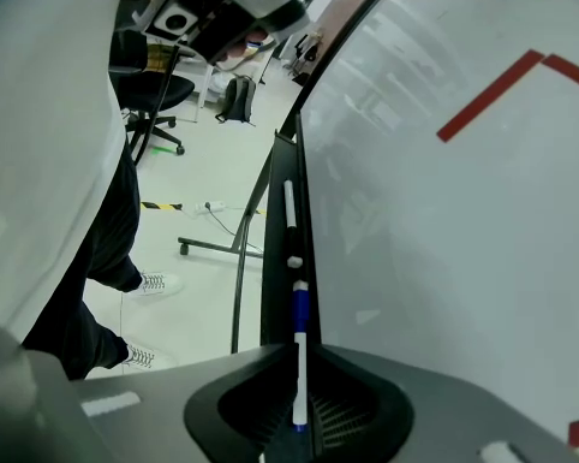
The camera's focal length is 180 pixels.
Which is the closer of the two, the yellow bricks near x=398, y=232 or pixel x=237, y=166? I don't see any yellow bricks in this image.
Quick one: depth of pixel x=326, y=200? 0.171 metres.
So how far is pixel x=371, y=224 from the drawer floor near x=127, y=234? I can't find the drawer floor in this picture.
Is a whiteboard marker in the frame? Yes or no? Yes
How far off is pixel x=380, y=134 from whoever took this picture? About 0.123 metres.
